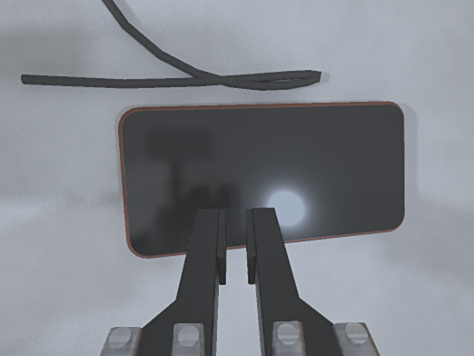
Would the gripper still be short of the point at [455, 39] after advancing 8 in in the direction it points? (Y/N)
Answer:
N.
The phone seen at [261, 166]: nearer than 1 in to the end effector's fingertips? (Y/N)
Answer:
N.
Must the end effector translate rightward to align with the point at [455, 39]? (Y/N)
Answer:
Y.
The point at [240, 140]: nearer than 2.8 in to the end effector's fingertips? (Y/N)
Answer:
Y.
